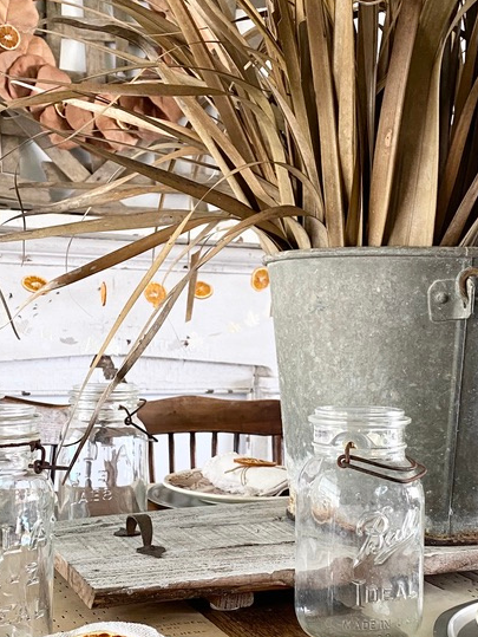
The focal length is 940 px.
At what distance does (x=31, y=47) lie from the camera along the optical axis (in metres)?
2.10

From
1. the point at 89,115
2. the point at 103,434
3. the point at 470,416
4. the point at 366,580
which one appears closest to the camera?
the point at 366,580

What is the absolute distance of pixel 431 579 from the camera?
81 centimetres

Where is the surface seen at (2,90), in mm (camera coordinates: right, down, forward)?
(-516, -495, 2098)

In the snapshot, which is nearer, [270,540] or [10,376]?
[270,540]

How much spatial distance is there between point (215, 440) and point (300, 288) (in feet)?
2.92

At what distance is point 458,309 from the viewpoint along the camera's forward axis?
0.76m

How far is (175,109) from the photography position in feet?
7.07

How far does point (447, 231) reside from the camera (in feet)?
2.66

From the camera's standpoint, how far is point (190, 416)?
158 cm

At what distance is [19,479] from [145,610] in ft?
0.58

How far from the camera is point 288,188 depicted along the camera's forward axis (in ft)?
2.83

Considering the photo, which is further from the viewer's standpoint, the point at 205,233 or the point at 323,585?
the point at 205,233

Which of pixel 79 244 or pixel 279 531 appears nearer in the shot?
pixel 279 531

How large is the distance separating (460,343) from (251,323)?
167cm

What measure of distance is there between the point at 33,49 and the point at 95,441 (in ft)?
4.56

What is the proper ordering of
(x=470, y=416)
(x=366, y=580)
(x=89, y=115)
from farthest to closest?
(x=89, y=115) → (x=470, y=416) → (x=366, y=580)

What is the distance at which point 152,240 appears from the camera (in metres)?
0.85

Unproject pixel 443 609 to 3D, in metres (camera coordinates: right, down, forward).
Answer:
(0.16, 0.23, 0.73)

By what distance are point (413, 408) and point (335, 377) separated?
0.07 metres

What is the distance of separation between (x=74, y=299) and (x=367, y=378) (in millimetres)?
1557

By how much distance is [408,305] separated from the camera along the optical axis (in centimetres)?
77

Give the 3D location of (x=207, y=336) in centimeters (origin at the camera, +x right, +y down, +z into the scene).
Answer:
(-8, 5, 238)
